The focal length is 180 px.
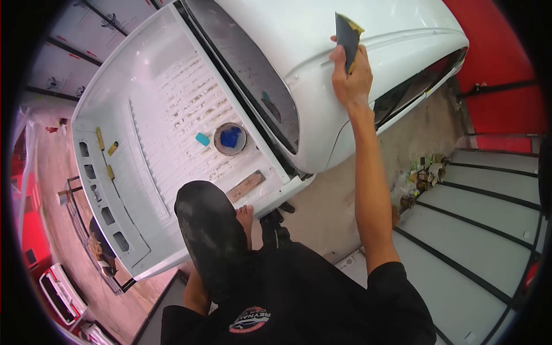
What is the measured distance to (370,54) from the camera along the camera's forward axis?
11.78 inches

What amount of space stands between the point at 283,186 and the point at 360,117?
0.522 meters

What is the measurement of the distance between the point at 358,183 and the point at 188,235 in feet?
1.145

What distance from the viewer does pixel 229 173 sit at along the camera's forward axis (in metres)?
1.209

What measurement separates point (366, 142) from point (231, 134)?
0.969 metres

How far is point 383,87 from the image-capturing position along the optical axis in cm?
34.9

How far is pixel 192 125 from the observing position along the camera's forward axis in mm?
1171

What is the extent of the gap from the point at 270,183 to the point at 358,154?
26.54 inches

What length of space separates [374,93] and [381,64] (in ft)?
0.270

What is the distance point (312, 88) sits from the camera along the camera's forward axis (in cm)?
32.7

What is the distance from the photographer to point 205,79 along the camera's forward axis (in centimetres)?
114.6

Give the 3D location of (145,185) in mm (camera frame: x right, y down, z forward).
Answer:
(-1129, 77, 1159)

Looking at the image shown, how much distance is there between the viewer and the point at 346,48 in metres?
0.228

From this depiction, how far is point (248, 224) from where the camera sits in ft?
2.432

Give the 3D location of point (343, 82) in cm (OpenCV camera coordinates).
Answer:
(10.3, -15.4, 25.0)

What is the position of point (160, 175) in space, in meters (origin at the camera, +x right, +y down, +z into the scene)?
(-0.956, -0.004, 1.180)

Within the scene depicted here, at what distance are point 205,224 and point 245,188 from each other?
0.651 m

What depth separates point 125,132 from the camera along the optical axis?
1.086 metres
